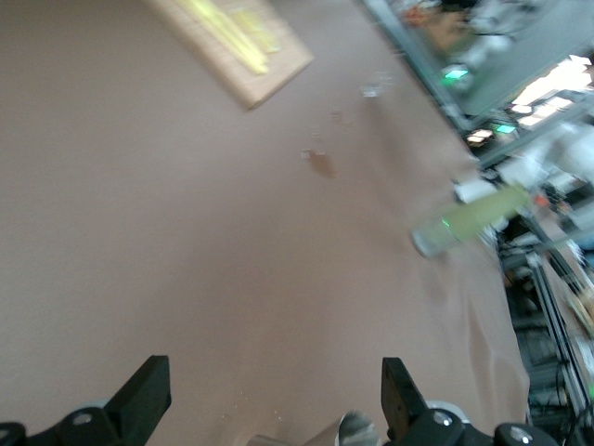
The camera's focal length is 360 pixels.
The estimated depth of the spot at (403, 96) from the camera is 1335 mm.
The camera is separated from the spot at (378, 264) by 629 mm.
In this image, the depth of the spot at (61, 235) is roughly 288 mm.
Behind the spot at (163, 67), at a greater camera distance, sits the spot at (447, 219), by 270 mm.
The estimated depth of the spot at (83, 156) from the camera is 332 mm.
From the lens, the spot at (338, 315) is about 490 mm away.
